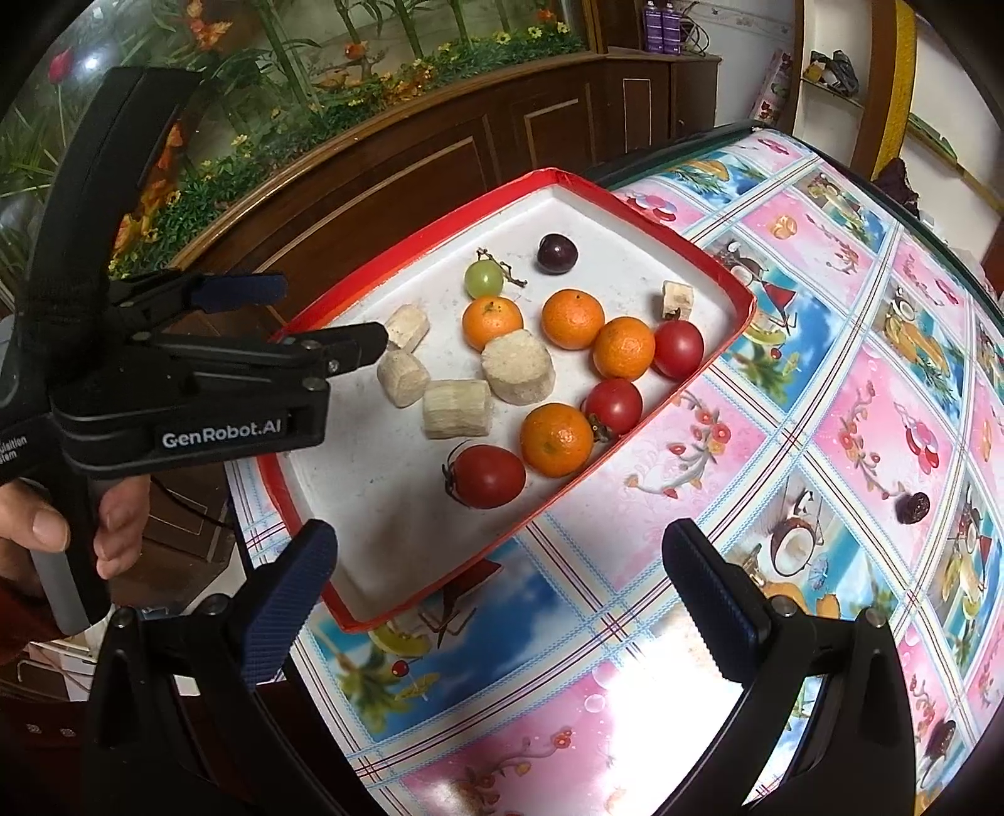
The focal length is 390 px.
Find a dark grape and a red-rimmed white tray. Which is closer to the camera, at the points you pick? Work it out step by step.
Dark grape: pixel (556, 252), depth ≈ 23.1 cm
Red-rimmed white tray: pixel (709, 264), depth ≈ 20.8 cm
Comparison: 20.8 < 23.1
Closer: red-rimmed white tray
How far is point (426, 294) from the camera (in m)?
0.260
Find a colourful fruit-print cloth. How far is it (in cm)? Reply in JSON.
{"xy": [816, 402], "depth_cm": 17.8}
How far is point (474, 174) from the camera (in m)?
0.897
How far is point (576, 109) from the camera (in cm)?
90.4
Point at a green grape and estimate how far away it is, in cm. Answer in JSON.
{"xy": [483, 277], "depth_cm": 23.0}
